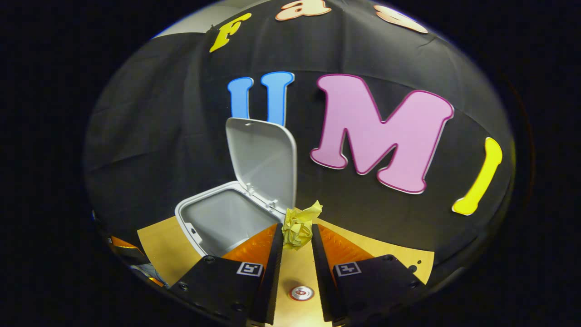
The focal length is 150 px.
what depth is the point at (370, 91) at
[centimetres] Estimated at 25.0 centimetres.
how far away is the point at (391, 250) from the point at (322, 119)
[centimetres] They're about 64.2 centimetres apart.
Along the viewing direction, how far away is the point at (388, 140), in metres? Maybe 0.274 metres.
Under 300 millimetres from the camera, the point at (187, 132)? no
